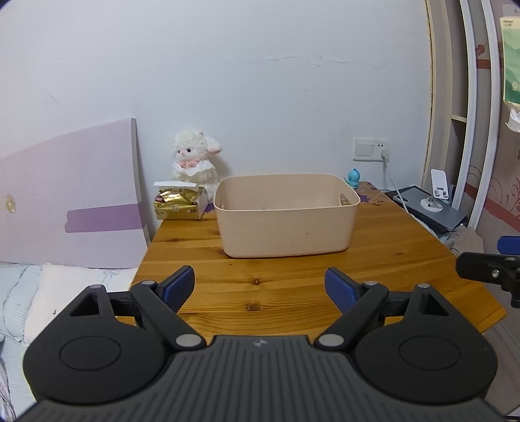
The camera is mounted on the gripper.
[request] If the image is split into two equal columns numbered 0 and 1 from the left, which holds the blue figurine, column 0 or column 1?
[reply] column 1
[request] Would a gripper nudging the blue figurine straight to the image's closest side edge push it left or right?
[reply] right
